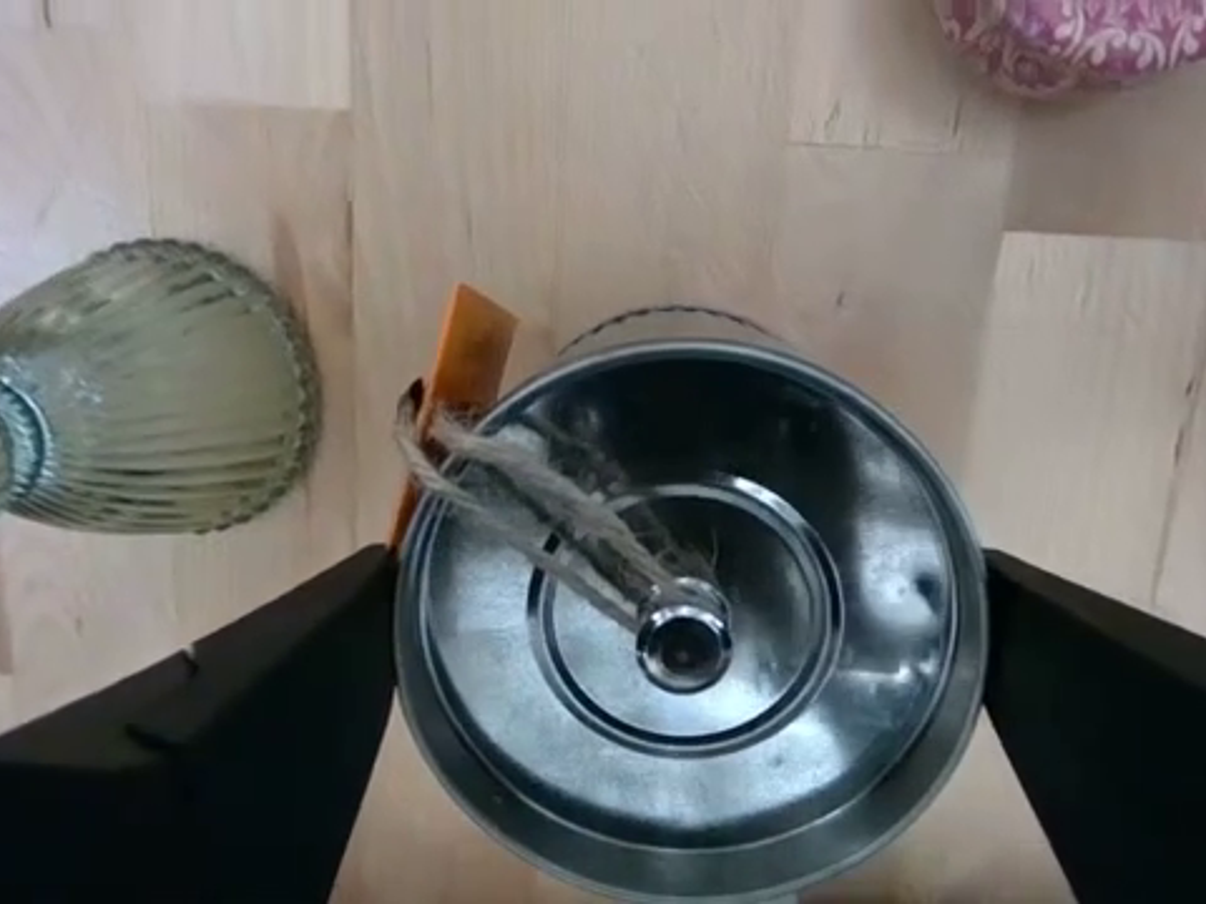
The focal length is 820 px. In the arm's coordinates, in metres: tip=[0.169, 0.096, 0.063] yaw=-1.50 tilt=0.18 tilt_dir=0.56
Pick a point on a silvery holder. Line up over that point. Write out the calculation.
Silvery holder: pixel (689, 616)
Where the gripper would land: (692, 586)
Gap right in the image ≈ 0.000 m
Gap up in the image ≈ 0.001 m
Image right, in the arm's axes = (cos(yaw), sin(yaw)) = (cos(-1.50), sin(-1.50)) = (0.071, -0.997)
Image up, in the arm's axes = (-sin(yaw), cos(yaw)) = (0.997, 0.071)
Move = gap right × image right + gap up × image up = 0.000 × (0.071, -0.997) + 0.001 × (0.997, 0.071) = (0.001, 0.000) m
Target = tip + move = (0.169, 0.096) + (0.001, 0.000) = (0.170, 0.096) m
Distance to move = √(0.001² + 0.000²) = 0.001 m
Lined up to begin with (within 0.02 m)? 0.001 < 0.02, so yes
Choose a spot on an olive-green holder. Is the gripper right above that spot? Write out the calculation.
Olive-green holder: pixel (131, 390)
Where the gripper would land: (692, 586)
Gap right in the image ≈ -0.104 m
Gap up in the image ≈ 0.019 m
Image right, in the arm's axes = (cos(yaw), sin(yaw)) = (cos(-1.50), sin(-1.50)) = (0.071, -0.997)
Image up, in the arm's axes = (-sin(yaw), cos(yaw)) = (0.997, 0.071)
Move = gap right × image right + gap up × image up = -0.104 × (0.071, -0.997) + 0.019 × (0.997, 0.071) = (0.012, 0.105) m
Target = tip + move = (0.169, 0.096) + (0.012, 0.105) = (0.181, 0.201) m
Distance to move = √(0.012² + 0.105²) = 0.106 m
Lined up (within 0.02 m)? 0.106 ≥ 0.02, so no
